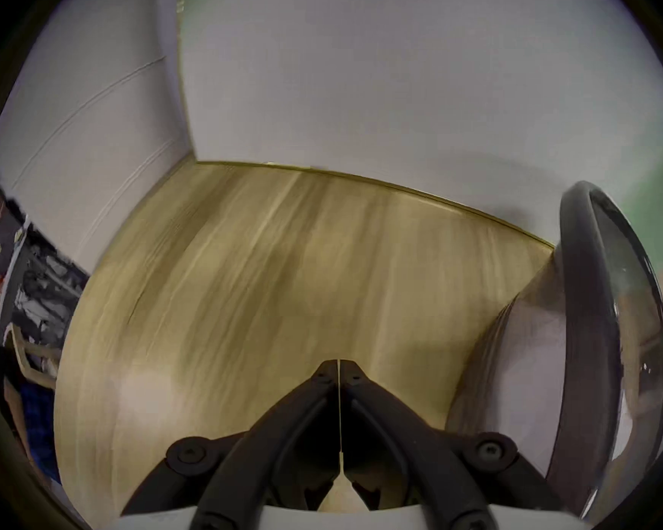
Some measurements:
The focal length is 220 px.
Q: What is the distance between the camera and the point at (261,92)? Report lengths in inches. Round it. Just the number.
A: 8
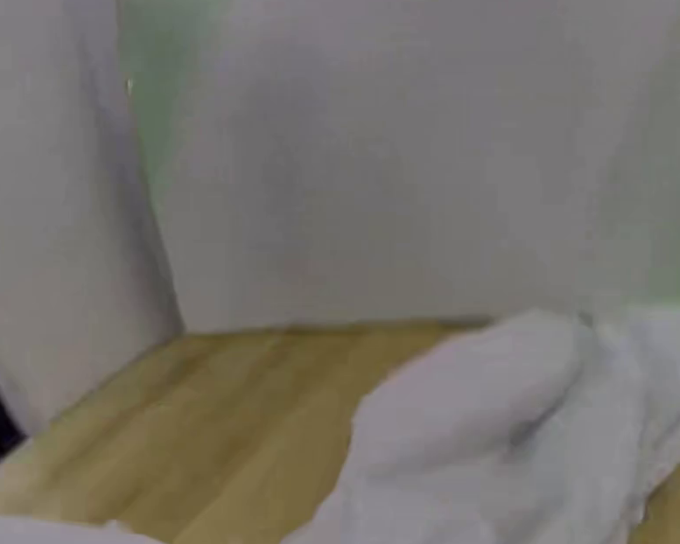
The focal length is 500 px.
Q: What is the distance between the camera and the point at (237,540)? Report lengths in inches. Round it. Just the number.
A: 11
